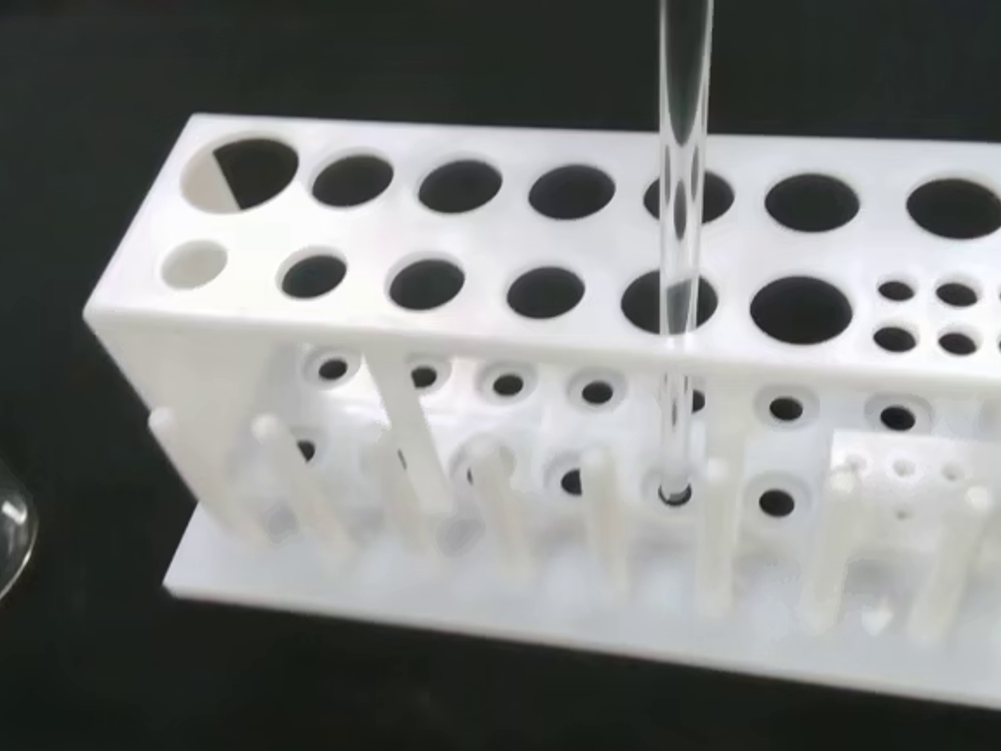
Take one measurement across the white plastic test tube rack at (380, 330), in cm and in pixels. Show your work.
True size ≈ 13.3 cm
Edges: (578, 647), (602, 133)
Size in pixels = √((602 − 578)² + (647 − 133)²) = 515 px
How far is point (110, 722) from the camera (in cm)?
28.7
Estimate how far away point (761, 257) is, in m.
0.24
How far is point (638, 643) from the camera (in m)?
0.28
